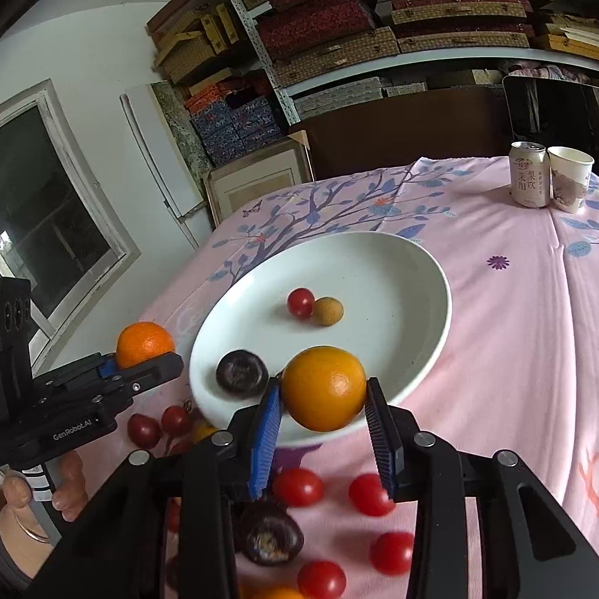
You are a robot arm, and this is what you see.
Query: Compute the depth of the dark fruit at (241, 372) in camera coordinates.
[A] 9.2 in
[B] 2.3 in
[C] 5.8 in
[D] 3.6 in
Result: A
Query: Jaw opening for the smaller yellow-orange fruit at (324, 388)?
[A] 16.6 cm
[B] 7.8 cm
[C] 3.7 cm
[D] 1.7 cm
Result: C
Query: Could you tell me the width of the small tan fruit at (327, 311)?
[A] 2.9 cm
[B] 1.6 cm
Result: A
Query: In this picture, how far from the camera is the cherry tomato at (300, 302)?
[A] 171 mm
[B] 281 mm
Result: B
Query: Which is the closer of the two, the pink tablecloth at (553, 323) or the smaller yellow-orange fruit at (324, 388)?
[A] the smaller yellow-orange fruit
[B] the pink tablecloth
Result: A
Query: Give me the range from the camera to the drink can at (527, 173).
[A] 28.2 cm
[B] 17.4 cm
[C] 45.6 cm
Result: A
